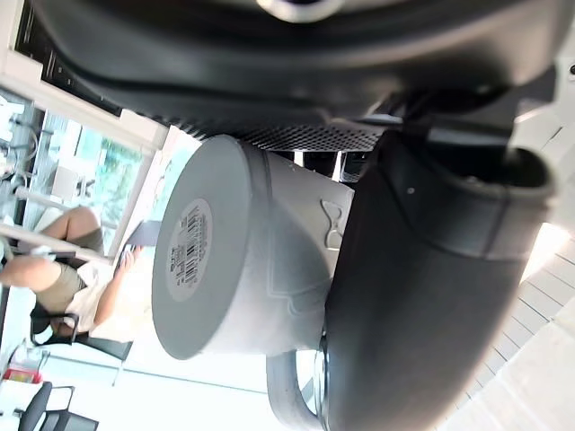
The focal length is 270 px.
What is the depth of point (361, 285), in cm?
6.1
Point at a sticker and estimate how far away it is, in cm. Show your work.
Location: (190, 242)
Opposite edges: (179, 301), (199, 199)
Size in the image = sqrt((199 - 179)^2 + (301 - 199)^2) = 104 px
Real size: about 3.1 cm
Depth = focal length * real size / size in the image = 270 * 3.1 / 104 = 8.0 cm
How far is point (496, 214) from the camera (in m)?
0.046
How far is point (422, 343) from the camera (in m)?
0.057
